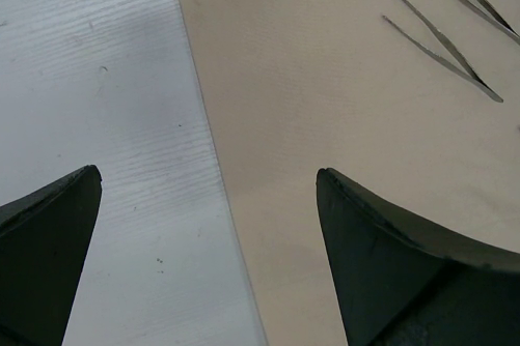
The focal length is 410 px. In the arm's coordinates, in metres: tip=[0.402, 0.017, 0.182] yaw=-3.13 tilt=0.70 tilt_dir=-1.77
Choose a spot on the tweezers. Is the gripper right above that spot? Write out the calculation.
Tweezers: at (468, 75)
Going straight down, the gripper lands at: (180, 107)
Gap right in the picture: about 0.244 m
Gap up in the picture: about 0.024 m
Picture right, in the arm's axes = (cos(yaw), sin(yaw)) = (cos(-3.13), sin(-3.13)) = (-1.000, -0.012)
Picture up, in the arm's axes = (-sin(yaw), cos(yaw)) = (0.012, -1.000)
Move = gap right * picture right + gap up * picture up = 0.244 * (-1.000, -0.012) + 0.024 * (0.012, -1.000) = (-0.244, -0.027) m
Goal = tip + move = (0.402, 0.017) + (-0.244, -0.027) = (0.158, -0.010) m
Length of the move = sqrt((-0.244)^2 + (-0.027)^2) = 0.245 m
Lined up (within 0.02 m)? 0.245 >= 0.02, so no
